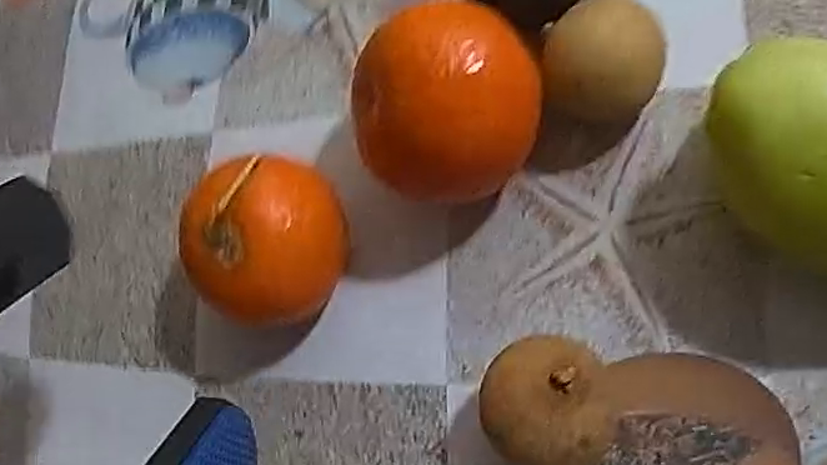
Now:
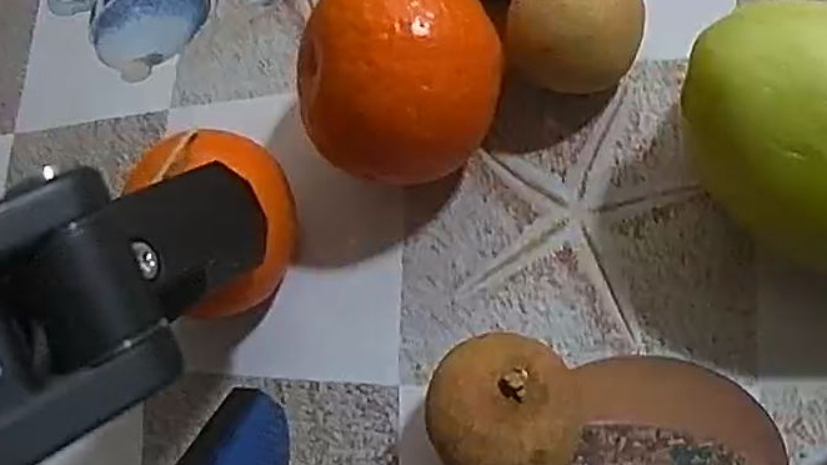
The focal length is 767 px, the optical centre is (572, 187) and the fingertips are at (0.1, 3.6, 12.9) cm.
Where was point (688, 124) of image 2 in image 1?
[711, 150]
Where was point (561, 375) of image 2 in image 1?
[599, 371]
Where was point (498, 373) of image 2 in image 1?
[548, 370]
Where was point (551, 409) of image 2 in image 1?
[592, 401]
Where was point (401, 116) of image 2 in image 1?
[453, 144]
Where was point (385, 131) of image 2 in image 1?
[438, 157]
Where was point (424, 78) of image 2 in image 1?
[474, 110]
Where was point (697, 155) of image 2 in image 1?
[718, 177]
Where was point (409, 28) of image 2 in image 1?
[462, 66]
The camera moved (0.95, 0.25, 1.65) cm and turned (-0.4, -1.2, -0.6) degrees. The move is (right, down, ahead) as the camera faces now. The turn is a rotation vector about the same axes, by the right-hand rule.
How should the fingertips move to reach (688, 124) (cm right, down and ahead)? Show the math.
In image 1: (711, 150)
Lens distortion: small
With the camera's turn undone = (711, 150) rotated by (0.4, 1.2, 0.6) degrees = (728, 146)
Disparity in x = 728 - 688 = 40 px
Pixels from centre = 728 - 572 = 156 px
Depth = (focal length * move right - pixels from centre * move ahead) / disparity = (767 * 0.95 - 156 * 1.65) / 40 = (728.65 - 257.4) / 40 = 471.25 / 40 = 11.8 cm
Right of the camera = (x - centre x) * depth / focal length = (688 - 572) * 11.8 / 767 = 1.8 cm
Down from the camera = (y - centre y) * depth / focal length = (124 - 187) * 11.8 / 767 = -1.0 cm
From the fingertips = (right, down, depth) - fingertips = (1.8, -1.0, 11.8) - (0.1, 3.6, 12.9) = (1.7, -4.6, -1.1) cm
Would the fingertips close on that exact spot? no
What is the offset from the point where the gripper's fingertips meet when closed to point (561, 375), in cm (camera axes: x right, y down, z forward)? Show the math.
In image 1: (599, 371)
Lens distortion: small
With the camera's turn undone = (599, 371) rotated by (0.4, 1.2, 0.6) degrees = (613, 366)
Disparity in x = 613 - 561 = 52 px
Pixels from centre = 613 - 572 = 41 px
Depth = (focal length * move right - pixels from centre * move ahead) / disparity = (767 * 0.95 - 41 * 1.65) / 52 = (728.65 - 67.65) / 52 = 661 / 52 = 12.7 cm
Right of the camera = (x - centre x) * depth / focal length = (561 - 572) * 12.7 / 767 = -0.2 cm
Down from the camera = (y - centre y) * depth / focal length = (375 - 187) * 12.7 / 767 = 3.1 cm
From the fingertips = (right, down, depth) - fingertips = (-0.2, 3.1, 12.7) - (0.1, 3.6, 12.9) = (-0.3, -0.5, -0.2) cm
Would the fingertips close on that exact spot? yes
